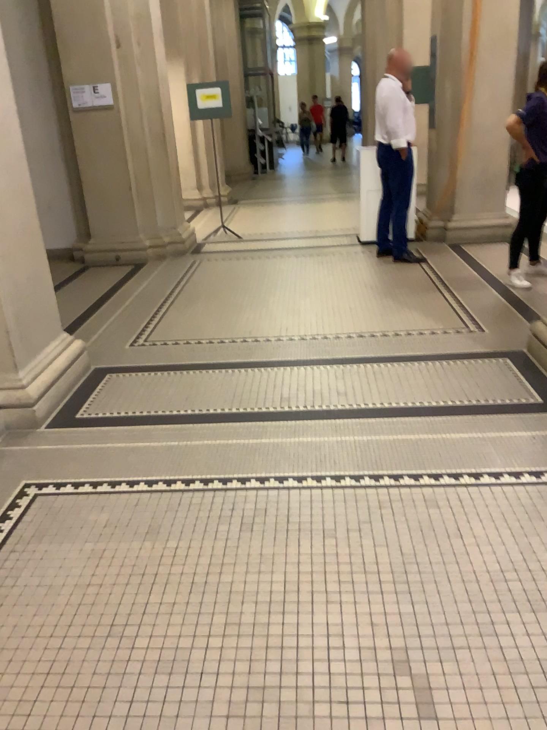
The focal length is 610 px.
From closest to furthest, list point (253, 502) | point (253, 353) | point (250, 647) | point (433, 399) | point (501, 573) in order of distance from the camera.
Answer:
point (250, 647)
point (501, 573)
point (253, 502)
point (433, 399)
point (253, 353)

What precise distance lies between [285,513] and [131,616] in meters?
0.67

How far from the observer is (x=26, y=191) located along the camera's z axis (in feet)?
10.6

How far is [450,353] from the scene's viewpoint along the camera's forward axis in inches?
141

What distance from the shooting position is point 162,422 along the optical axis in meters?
3.05

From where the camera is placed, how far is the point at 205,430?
293 centimetres

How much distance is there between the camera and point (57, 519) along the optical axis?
2.37 m

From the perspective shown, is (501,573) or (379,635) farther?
(501,573)

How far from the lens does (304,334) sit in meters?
4.03

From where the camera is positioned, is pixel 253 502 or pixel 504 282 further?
pixel 504 282

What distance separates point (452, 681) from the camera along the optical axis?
5.29ft

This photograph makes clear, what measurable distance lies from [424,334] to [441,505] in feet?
5.91

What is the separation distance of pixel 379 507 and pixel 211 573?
0.68 m

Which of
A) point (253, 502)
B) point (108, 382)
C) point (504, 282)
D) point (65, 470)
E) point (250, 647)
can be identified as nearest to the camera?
point (250, 647)

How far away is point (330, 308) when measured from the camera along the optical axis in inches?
176

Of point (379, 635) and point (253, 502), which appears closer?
point (379, 635)

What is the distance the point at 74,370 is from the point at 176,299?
1.40 m

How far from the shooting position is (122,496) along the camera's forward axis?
2.47 meters

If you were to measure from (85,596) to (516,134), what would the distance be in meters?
4.44

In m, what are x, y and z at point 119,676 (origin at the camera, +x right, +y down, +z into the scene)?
(-0.42, 0.89, 1.69)

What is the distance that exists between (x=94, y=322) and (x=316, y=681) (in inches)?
131

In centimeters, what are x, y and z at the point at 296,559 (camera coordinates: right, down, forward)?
(8, 69, 208)

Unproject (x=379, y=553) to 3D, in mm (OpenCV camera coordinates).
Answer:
(364, 670, 2078)
